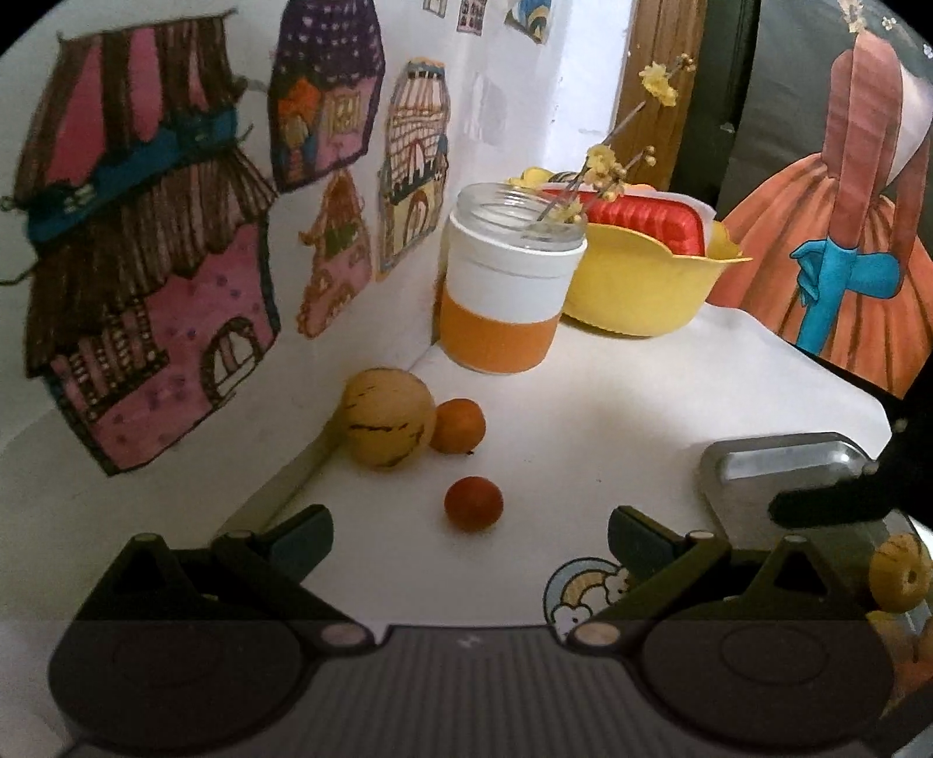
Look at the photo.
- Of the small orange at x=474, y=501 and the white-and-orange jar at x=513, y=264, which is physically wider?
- The white-and-orange jar.
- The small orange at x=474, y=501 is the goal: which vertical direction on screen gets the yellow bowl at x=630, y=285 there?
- Down.
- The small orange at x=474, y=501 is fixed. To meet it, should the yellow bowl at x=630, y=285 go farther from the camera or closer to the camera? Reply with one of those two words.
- Closer.
